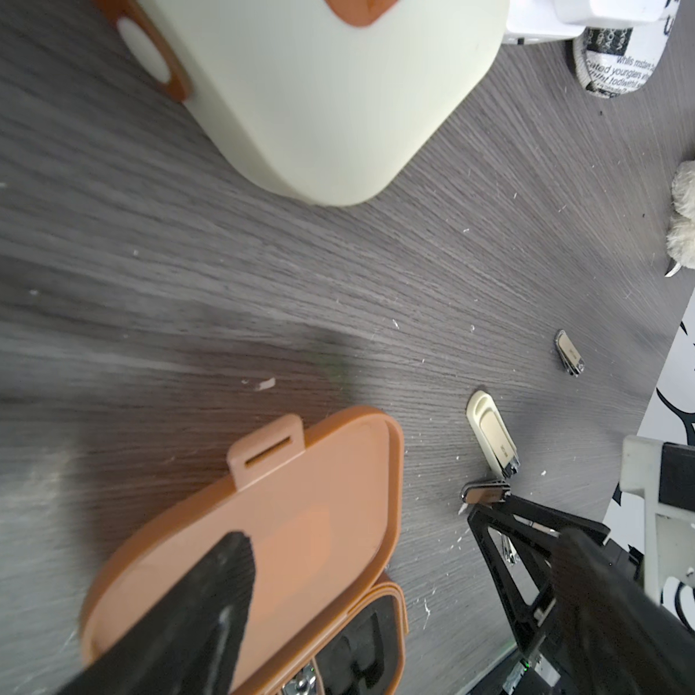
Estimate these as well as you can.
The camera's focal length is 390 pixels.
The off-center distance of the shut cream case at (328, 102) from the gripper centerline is 16 mm left.
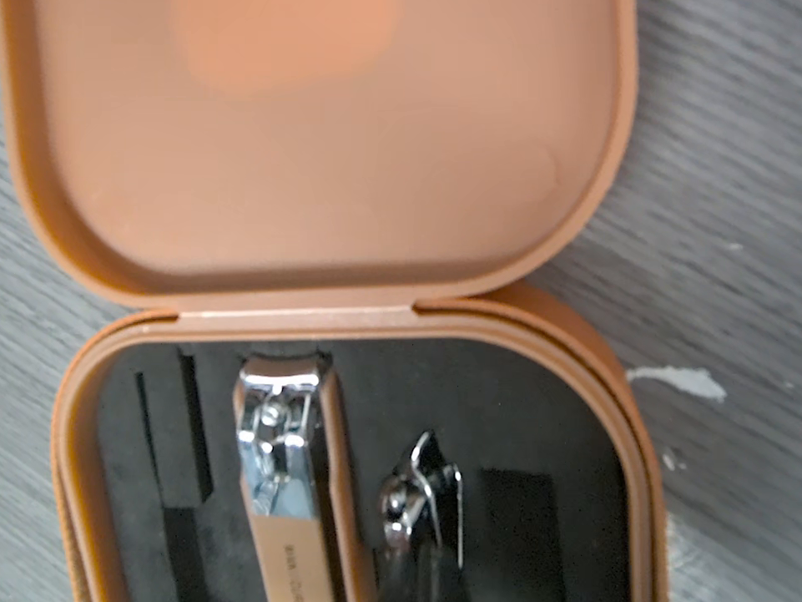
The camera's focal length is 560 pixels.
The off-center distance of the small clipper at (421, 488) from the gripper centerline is 3 mm left.
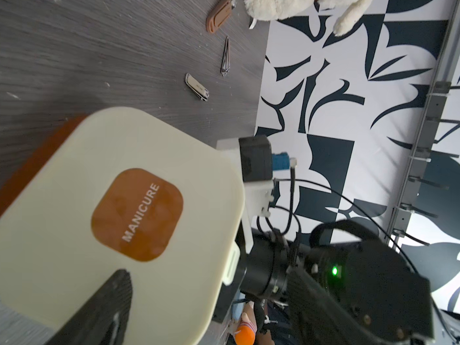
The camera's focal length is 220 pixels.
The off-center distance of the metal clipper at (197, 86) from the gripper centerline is 10 mm left.
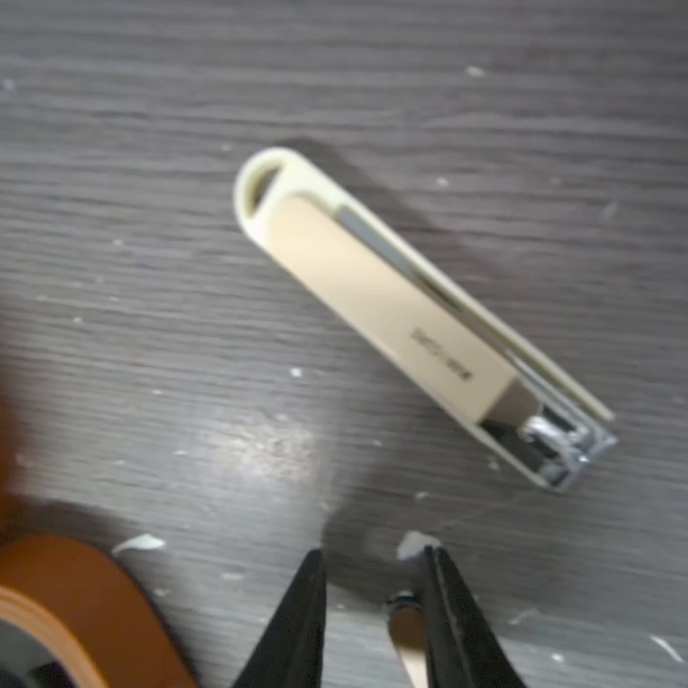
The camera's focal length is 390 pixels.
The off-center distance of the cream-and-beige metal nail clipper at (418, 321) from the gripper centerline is 5 mm right.
